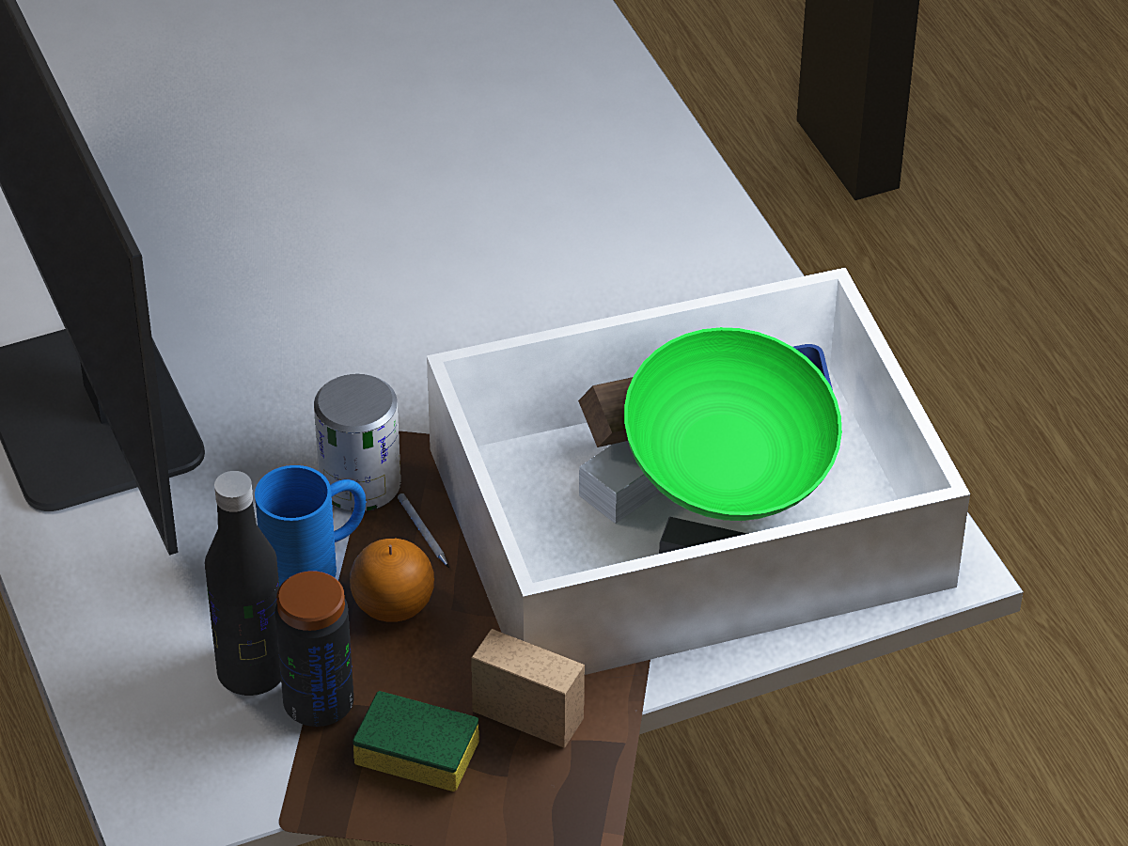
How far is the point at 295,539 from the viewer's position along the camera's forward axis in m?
2.720

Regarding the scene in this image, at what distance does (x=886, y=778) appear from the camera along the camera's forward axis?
3.555m

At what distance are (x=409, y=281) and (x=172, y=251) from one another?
23.8 centimetres

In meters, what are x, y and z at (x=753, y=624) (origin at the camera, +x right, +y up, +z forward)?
(0.164, -0.175, 2.738)

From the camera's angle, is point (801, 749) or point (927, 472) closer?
point (927, 472)

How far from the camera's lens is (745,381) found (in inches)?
110.84

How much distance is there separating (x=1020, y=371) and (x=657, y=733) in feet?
2.492

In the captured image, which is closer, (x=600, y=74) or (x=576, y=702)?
(x=576, y=702)

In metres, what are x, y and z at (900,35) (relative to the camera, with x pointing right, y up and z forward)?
(0.433, 0.500, 4.063)

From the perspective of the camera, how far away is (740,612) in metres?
2.720

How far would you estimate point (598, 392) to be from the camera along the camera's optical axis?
2.816 m

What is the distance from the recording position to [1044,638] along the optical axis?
370.3 cm

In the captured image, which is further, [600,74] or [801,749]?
[801,749]

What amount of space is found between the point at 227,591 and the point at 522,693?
0.853ft

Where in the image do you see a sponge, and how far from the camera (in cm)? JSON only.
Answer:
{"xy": [415, 741], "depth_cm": 262.3}

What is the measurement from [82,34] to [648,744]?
101.7cm

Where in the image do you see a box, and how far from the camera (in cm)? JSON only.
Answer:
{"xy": [527, 687], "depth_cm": 262.6}

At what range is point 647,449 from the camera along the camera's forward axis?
2.766 m

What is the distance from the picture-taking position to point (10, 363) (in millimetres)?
2968
